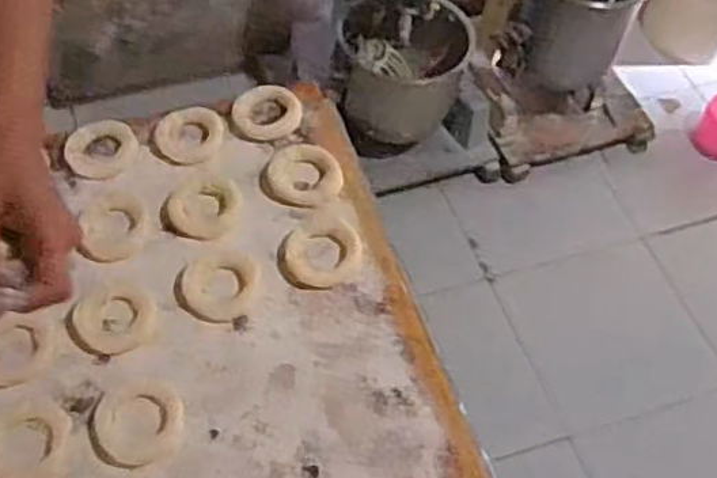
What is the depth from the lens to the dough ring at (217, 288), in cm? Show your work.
Edge pixels: (174, 288), (259, 288)
Physical size across the view ≈ 6.8 cm
Size in the image = 259 − 174 = 85 px
Focal length ≈ 800 px
Distance = focal length × physical size / size in the image = 800 × 6.8 / 85 = 64.0 cm
